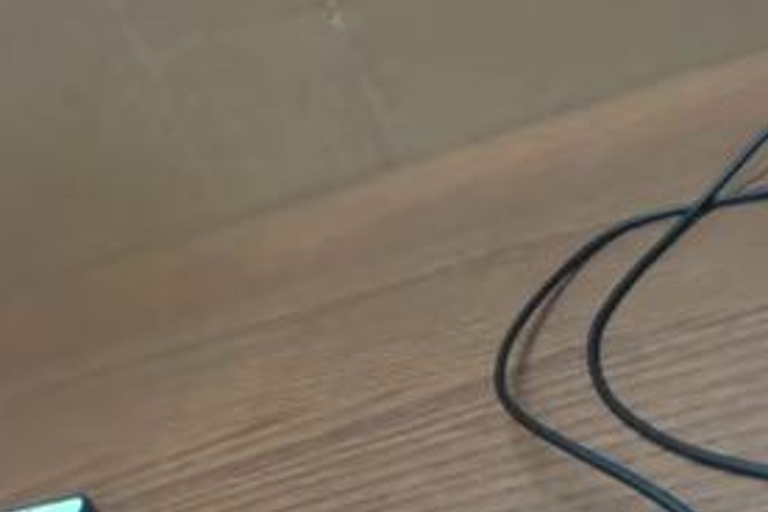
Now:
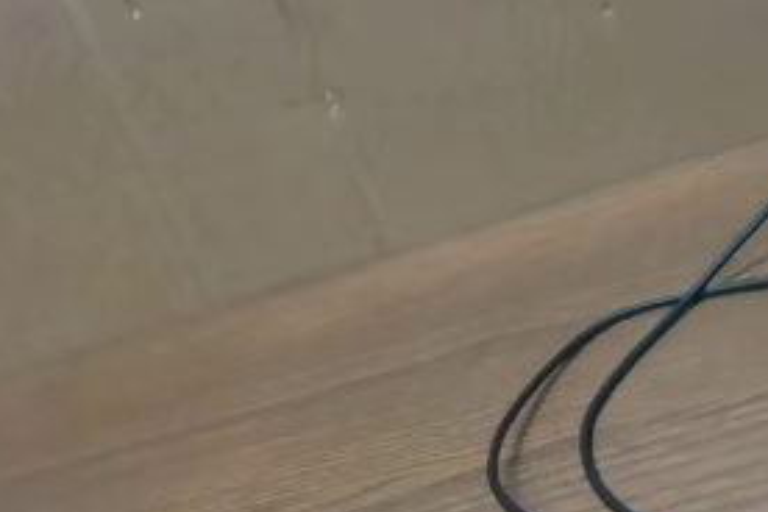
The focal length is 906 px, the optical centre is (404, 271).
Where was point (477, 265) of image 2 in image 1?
[483, 177]
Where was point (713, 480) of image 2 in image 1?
[721, 387]
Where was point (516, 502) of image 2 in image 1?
[524, 410]
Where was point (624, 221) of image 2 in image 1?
[633, 130]
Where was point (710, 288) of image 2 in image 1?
[720, 197]
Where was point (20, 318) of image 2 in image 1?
[23, 234]
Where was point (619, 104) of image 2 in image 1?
[629, 9]
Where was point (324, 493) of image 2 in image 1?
[331, 403]
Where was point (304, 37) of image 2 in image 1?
out of view
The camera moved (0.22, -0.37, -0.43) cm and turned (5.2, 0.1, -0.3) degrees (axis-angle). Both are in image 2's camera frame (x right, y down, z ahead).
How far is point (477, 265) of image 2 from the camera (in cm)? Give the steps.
Match in image 1: (483, 177)
Lens distortion: small
With the camera's turn undone = (483, 177) rotated by (-5.2, -0.1, 0.3) degrees = (481, 260)
Shift in y = 260 - 265 = -5 px, too small to triangulate
Estimated depth ~ 59.0 cm
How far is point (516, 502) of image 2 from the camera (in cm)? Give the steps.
Match in image 1: (524, 410)
Lens distortion: small
With the camera's turn undone = (524, 410) rotated by (-5.2, -0.1, 0.3) degrees = (524, 496)
Shift in x = 524 - 516 = 8 px, too small to triangulate
Estimated depth ~ 37.9 cm
